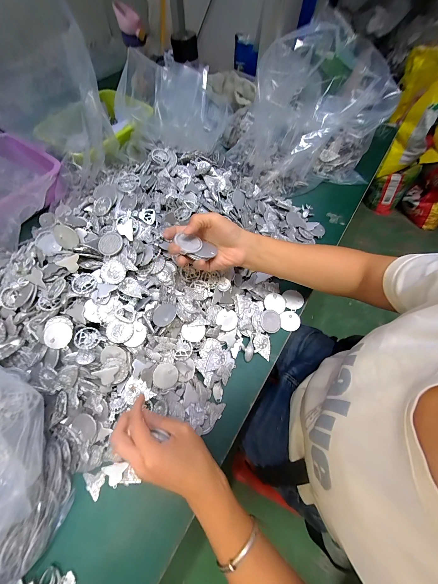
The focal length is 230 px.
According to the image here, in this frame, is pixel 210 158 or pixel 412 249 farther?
pixel 412 249

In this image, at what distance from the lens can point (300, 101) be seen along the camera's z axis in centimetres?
64.5

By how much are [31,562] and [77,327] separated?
262mm

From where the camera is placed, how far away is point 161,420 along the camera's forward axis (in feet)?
0.91

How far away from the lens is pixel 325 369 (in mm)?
417

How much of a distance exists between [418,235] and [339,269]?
5.382 ft

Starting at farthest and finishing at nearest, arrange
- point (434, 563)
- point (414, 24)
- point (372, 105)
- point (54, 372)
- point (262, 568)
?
point (414, 24) > point (372, 105) > point (54, 372) > point (262, 568) > point (434, 563)

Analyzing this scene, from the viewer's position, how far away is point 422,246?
153.4 cm

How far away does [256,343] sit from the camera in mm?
394

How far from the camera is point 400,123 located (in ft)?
3.98

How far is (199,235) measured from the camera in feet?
1.17

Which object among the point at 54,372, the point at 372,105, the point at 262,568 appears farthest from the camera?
the point at 372,105

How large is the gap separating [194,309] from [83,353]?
16.9cm

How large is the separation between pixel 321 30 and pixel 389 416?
1.820 feet

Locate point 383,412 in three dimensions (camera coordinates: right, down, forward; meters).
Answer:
(0.153, 0.111, 0.216)

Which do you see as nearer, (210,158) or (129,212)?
(129,212)

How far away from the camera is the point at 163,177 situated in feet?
1.48

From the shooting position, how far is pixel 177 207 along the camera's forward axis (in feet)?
1.50

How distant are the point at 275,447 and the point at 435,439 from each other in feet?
1.02

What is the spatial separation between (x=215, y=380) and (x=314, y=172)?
0.56 m

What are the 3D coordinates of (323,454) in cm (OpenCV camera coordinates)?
(10.7, 16.5, 23.9)

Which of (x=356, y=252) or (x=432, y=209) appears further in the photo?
(x=432, y=209)

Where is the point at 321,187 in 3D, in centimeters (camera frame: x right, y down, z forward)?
(26.5, -27.1, 60.7)
